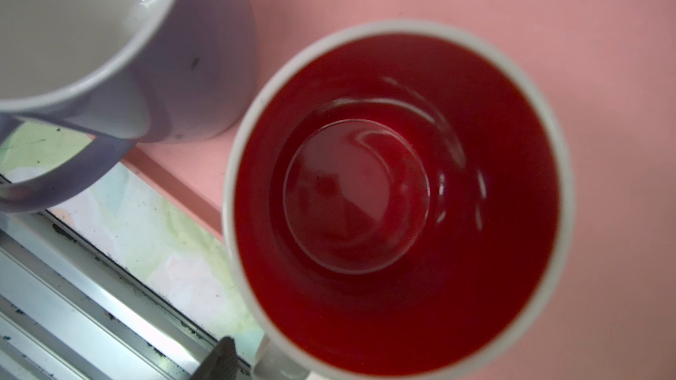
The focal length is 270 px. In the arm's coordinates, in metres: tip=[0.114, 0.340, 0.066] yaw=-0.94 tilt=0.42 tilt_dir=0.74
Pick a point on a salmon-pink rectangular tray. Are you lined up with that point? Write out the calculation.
Salmon-pink rectangular tray: at (583, 66)
Spot straight below the gripper: (314, 289)
Error right in the picture ≈ 0.138 m
Error up in the picture ≈ 0.111 m
Picture right, in the arm's axes = (cos(yaw), sin(yaw)) = (cos(-0.94), sin(-0.94)) = (0.590, -0.808)
Picture up, in the arm's axes = (-sin(yaw), cos(yaw)) = (0.808, 0.590)
Move = error right × picture right + error up × picture up = 0.138 × (0.590, -0.808) + 0.111 × (0.808, 0.590) = (0.171, -0.046) m
Goal = tip + move = (0.114, 0.340) + (0.171, -0.046) = (0.285, 0.294) m
Distance to move = √(0.171² + (-0.046)²) = 0.177 m
Lined up (within 0.02 m)? 0.177 ≥ 0.02, so no
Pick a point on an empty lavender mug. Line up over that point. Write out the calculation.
Empty lavender mug: at (192, 66)
Spot straight below the gripper: (314, 289)
Error right in the picture ≈ -0.033 m
Error up in the picture ≈ 0.086 m
Picture right, in the arm's axes = (cos(yaw), sin(yaw)) = (cos(-0.94), sin(-0.94)) = (0.590, -0.808)
Picture up, in the arm's axes = (-sin(yaw), cos(yaw)) = (0.808, 0.590)
Move = error right × picture right + error up × picture up = -0.033 × (0.590, -0.808) + 0.086 × (0.808, 0.590) = (0.050, 0.077) m
Goal = tip + move = (0.114, 0.340) + (0.050, 0.077) = (0.164, 0.417) m
Distance to move = √(0.050² + 0.077²) = 0.092 m
Already lined up (within 0.02 m)? 0.092 ≥ 0.02, so no
